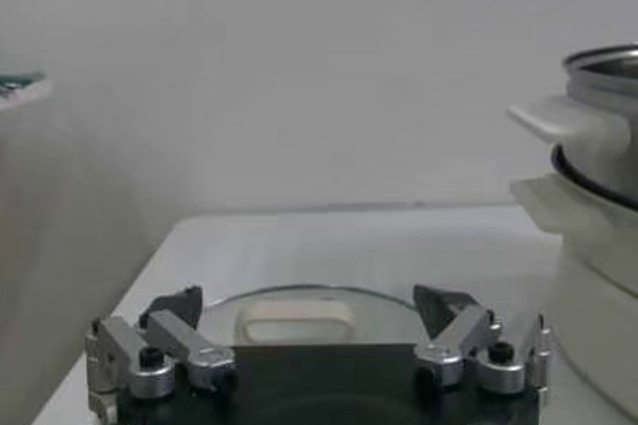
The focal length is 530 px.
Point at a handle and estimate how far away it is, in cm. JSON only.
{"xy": [571, 124], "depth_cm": 31.6}
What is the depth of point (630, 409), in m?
0.33
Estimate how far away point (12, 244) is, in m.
0.79
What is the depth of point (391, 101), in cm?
67.1
